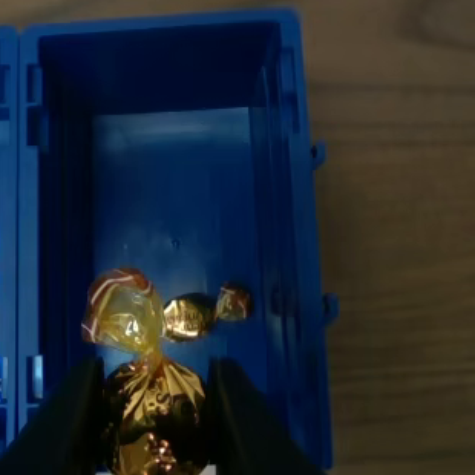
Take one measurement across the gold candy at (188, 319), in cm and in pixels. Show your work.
Real size ~ 2.0 cm
Edges: (188, 294), (188, 340)
Size in pixels = 340 - 294 = 46 px
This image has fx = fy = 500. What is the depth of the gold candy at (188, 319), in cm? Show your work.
Depth = focal length * real size / size in pixels = 500 * 2.0 / 46 = 21.7 cm
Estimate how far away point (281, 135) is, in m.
0.181
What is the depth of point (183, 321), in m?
0.222
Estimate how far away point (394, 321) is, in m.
0.242
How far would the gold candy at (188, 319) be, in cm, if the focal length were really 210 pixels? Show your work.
Depth = focal length * real size / size in pixels = 210 * 2.0 / 46 = 9.1 cm
